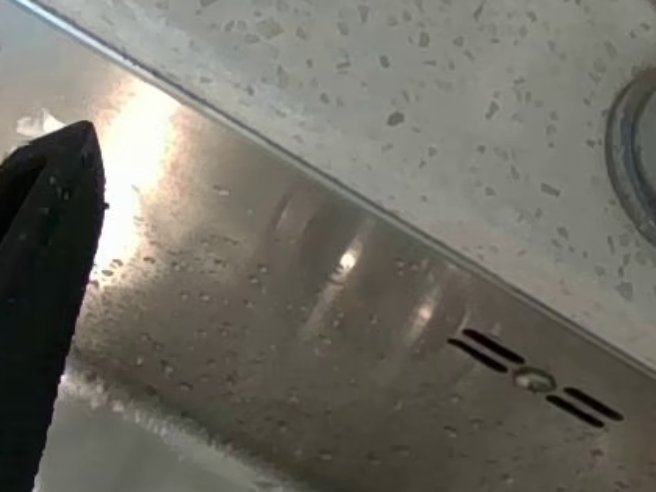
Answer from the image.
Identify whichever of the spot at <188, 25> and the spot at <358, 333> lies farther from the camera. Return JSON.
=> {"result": "spot at <358, 333>"}
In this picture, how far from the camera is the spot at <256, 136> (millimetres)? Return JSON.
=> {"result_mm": 236}
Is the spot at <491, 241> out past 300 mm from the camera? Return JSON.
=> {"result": false}
